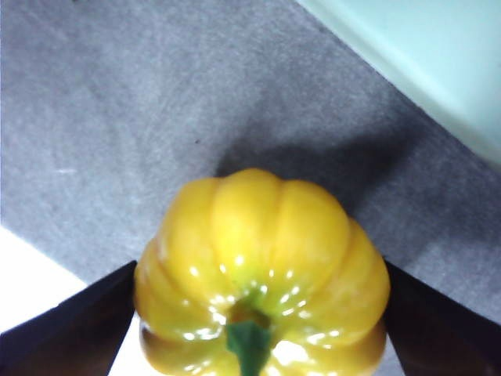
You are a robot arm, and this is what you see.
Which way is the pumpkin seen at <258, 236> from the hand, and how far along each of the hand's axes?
left: 0.1 centimeters, up: 2.9 centimeters, back: 2.6 centimeters

